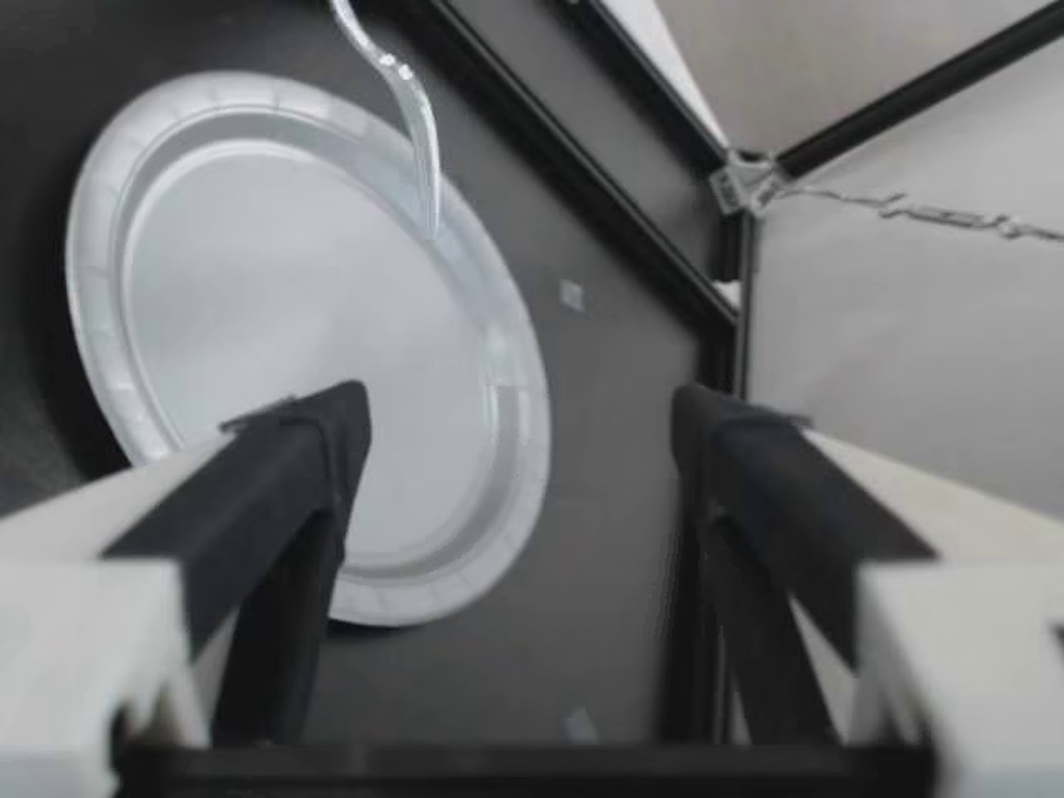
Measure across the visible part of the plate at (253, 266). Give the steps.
Real size ≈ 25.9 cm
Edges: (88, 160), (538, 508)
Apparent size = √((538 − 88)² + (508 − 160)²) = 569 px
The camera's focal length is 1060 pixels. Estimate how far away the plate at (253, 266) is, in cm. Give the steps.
Distance = focal length × real size ÷ apparent size = 1060 × 25.9 ÷ 569 = 48.2 cm
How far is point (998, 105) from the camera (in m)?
0.744
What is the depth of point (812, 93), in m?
0.847
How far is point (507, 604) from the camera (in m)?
0.509
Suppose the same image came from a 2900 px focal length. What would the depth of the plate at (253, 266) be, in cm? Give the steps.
Distance = focal length × real size ÷ apparent size = 2900 × 25.9 ÷ 569 = 132.0 cm
